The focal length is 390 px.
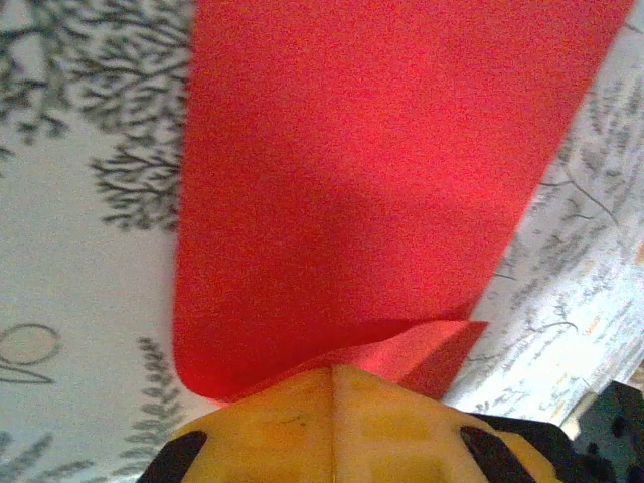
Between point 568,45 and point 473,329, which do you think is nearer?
point 568,45

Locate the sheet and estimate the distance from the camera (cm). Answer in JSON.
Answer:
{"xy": [362, 171], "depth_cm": 7.4}

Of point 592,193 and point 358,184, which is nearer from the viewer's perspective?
point 358,184

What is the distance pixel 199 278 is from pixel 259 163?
0.022 m

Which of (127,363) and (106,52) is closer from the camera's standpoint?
(106,52)

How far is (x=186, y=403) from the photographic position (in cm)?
7.8

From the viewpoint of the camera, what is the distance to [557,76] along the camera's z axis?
0.102 meters

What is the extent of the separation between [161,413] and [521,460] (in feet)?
0.308

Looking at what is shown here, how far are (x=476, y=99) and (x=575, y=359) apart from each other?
10.44 inches

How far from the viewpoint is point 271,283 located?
0.074 m

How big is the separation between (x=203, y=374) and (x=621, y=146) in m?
0.167

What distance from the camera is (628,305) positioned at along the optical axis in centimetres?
29.9

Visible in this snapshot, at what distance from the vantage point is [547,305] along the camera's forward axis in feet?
0.602

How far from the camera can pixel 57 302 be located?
0.180 feet

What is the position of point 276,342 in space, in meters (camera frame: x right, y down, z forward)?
(-0.010, 0.021, 0.082)

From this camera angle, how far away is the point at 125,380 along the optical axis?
67mm

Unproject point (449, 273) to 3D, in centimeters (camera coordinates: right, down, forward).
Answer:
(3.4, 0.9, 10.9)

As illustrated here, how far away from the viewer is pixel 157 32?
0.156ft
